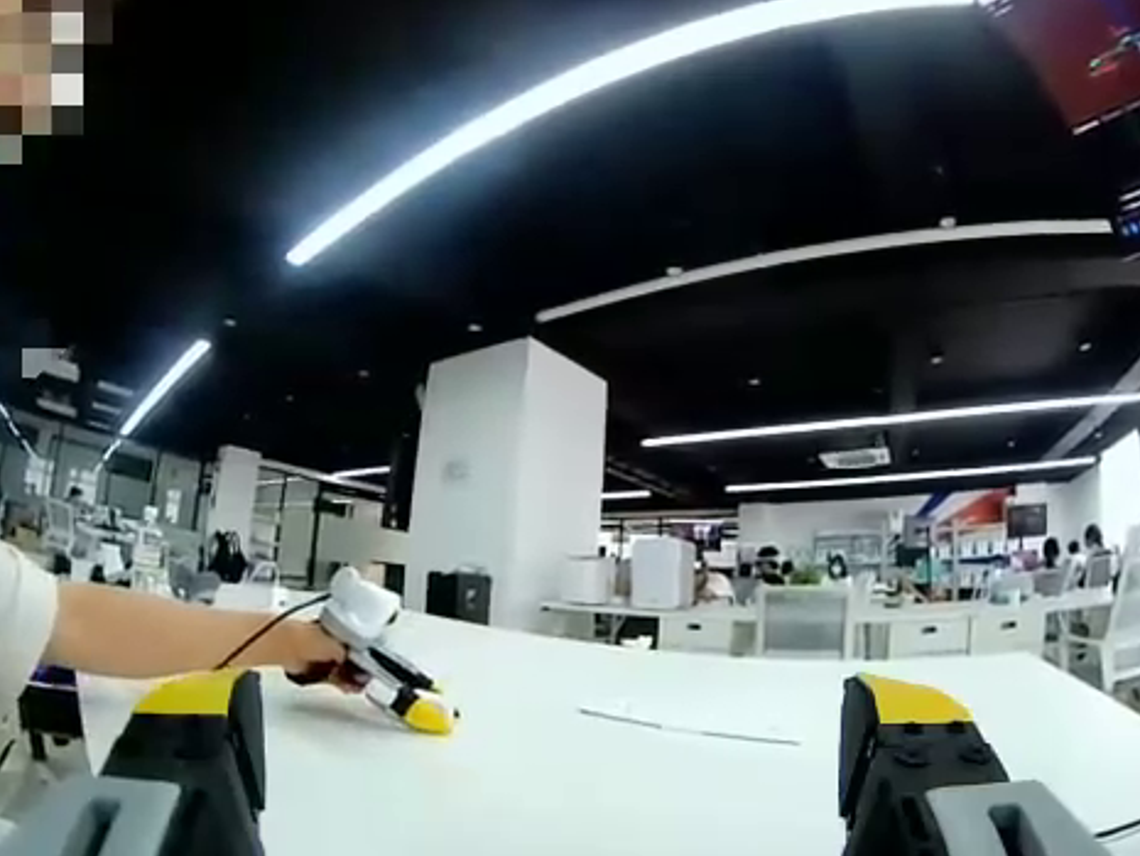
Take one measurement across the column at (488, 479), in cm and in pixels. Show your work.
Actual size ≈ 145.6 cm
Edge pixels: (415, 471), (600, 493)
Apparent size = √((600 − 415)² + (493 − 471)²) = 186 px
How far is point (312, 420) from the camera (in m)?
5.397
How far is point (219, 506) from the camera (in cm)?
516.2
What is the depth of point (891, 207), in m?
2.115
